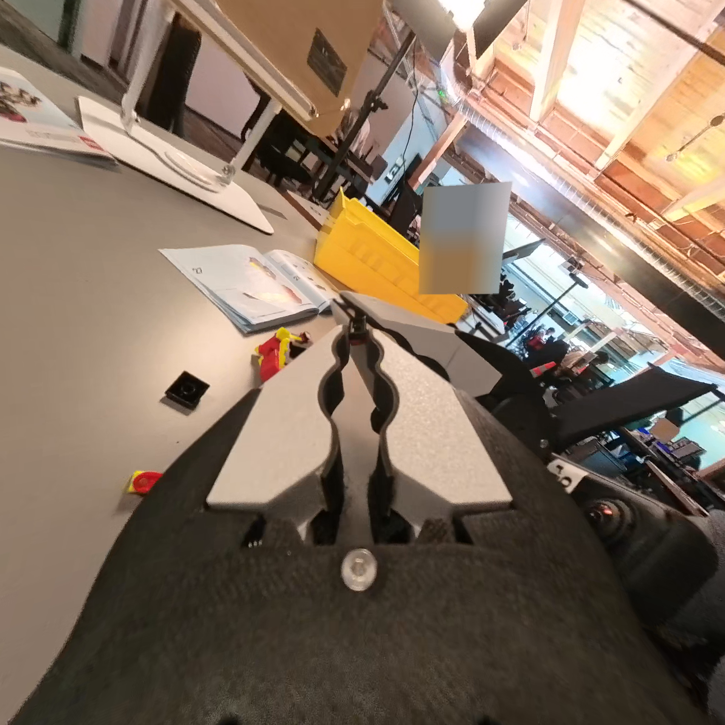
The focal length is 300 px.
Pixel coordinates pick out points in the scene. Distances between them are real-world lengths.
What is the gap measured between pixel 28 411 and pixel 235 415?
0.342 feet

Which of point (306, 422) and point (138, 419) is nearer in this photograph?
point (306, 422)

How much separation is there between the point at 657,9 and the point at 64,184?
485.2 centimetres

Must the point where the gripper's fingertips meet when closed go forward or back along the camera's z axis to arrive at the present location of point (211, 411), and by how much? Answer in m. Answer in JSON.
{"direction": "forward", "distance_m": 0.025}

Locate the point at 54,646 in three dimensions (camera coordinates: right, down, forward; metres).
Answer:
(-0.088, 0.081, 0.087)

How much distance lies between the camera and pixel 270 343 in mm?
229

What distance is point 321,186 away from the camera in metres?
0.937

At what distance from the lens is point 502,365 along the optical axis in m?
0.177

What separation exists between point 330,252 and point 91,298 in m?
0.365

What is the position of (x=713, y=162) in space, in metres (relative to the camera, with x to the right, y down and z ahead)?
(4.137, -2.357, 3.586)

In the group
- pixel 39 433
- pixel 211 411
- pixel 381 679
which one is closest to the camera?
pixel 381 679

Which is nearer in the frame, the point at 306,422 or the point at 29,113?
the point at 306,422

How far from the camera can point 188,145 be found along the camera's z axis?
0.535 m

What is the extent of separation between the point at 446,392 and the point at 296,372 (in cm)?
5.0

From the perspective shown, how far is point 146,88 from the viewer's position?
210.8cm

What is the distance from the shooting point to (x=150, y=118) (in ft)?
7.205

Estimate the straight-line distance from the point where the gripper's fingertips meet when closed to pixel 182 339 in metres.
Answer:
0.129

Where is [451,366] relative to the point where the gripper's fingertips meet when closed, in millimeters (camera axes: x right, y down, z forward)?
(50, 17, 19)

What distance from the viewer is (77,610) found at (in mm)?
94

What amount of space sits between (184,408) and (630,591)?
211 millimetres

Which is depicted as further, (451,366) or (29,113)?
(29,113)

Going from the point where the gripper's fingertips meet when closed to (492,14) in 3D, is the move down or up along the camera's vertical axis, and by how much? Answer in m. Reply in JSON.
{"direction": "up", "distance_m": 0.755}

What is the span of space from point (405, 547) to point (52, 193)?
0.326 metres

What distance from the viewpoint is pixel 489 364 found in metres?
0.175

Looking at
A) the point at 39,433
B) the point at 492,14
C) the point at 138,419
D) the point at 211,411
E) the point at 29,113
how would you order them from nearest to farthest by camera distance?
the point at 39,433
the point at 138,419
the point at 211,411
the point at 29,113
the point at 492,14

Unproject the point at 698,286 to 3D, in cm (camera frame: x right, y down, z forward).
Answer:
(497.9, -112.2, 450.9)

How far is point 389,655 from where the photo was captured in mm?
41
